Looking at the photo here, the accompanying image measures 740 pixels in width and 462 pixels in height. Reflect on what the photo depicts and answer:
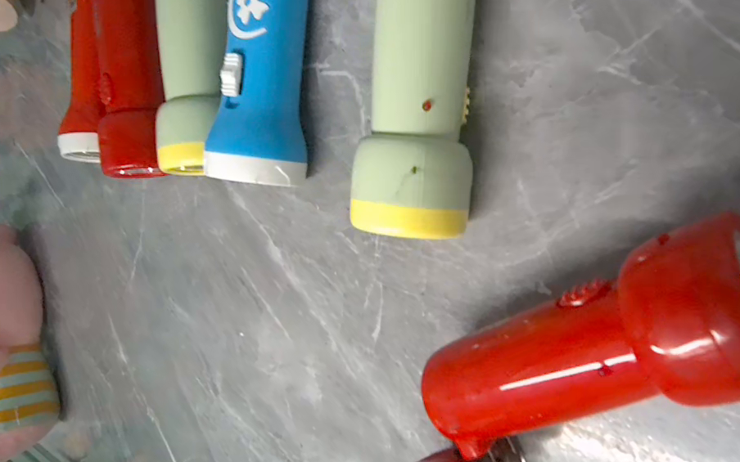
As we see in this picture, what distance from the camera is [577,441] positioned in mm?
200

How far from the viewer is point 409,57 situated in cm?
20.0

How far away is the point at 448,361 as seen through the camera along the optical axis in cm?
19.8

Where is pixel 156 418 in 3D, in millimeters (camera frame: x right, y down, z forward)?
(-158, 132, 423)

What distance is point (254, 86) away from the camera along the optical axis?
10.19 inches

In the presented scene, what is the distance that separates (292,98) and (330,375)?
0.13 m

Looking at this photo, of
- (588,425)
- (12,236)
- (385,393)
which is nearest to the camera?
(588,425)

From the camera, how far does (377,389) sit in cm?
26.6

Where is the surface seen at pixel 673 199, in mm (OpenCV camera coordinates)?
(97, -9, 171)

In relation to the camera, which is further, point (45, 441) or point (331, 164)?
point (45, 441)

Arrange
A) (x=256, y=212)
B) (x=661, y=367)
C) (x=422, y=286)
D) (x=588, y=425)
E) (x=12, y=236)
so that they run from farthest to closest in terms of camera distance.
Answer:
(x=12, y=236) → (x=256, y=212) → (x=422, y=286) → (x=588, y=425) → (x=661, y=367)

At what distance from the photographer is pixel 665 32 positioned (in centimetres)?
16.9

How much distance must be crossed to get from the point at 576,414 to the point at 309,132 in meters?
0.18

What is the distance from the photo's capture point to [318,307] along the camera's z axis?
29.1cm

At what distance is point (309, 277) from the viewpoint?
29.3cm

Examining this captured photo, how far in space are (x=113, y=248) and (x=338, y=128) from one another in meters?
0.26

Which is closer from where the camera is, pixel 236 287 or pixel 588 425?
pixel 588 425

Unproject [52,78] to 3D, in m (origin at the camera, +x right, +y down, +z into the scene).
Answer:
(-0.273, -0.124, 0.498)

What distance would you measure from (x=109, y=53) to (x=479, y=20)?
0.24 metres

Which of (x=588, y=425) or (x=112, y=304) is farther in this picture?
(x=112, y=304)

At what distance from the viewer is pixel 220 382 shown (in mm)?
360

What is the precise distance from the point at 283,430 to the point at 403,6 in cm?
22.7

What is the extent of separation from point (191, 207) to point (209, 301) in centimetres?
5.8
